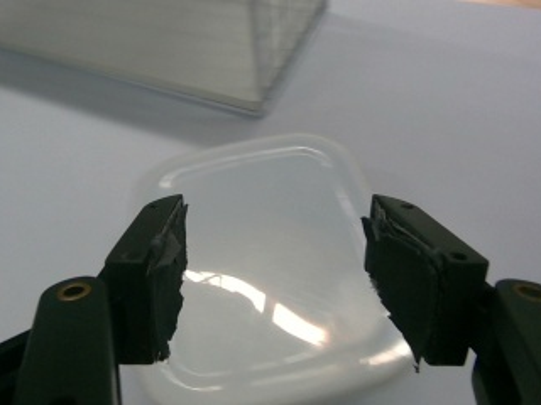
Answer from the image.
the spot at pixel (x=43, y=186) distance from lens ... 27 cm
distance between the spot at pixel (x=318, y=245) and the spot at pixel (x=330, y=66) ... 17 cm
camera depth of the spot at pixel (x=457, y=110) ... 29 cm
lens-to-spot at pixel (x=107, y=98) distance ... 32 cm
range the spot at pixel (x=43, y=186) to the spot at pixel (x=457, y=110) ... 32 cm
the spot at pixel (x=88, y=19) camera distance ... 37 cm
